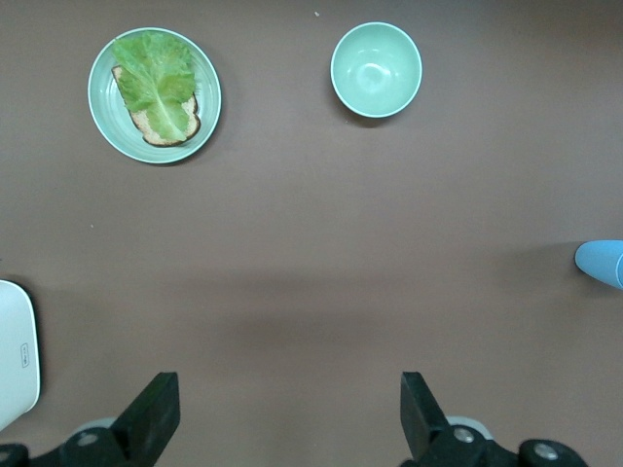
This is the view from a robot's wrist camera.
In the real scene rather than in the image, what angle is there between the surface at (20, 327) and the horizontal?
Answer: 87°
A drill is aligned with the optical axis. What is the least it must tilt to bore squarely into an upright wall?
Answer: 83°
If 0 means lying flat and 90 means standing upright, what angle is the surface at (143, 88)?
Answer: 13°
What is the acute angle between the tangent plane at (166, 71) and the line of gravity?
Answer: 79°
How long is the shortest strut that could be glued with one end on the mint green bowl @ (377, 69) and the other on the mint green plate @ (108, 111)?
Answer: 6.7 inches
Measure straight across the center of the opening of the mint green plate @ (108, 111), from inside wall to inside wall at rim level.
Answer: 7.2 inches
